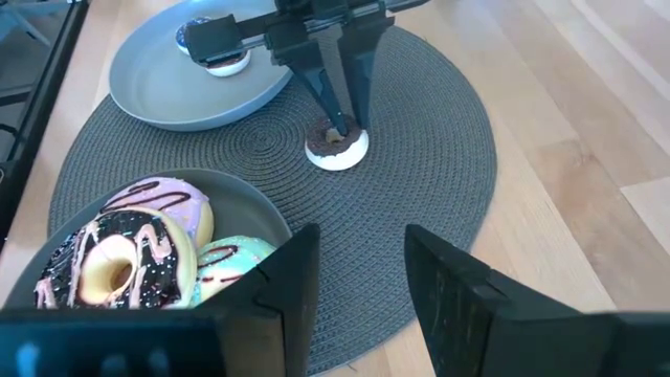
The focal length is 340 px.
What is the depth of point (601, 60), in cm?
30.0
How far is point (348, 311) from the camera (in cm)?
21.2
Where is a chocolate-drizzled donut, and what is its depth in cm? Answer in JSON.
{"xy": [121, 265], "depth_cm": 19.1}
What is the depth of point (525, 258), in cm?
21.8
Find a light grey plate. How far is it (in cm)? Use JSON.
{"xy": [163, 89], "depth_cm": 33.2}
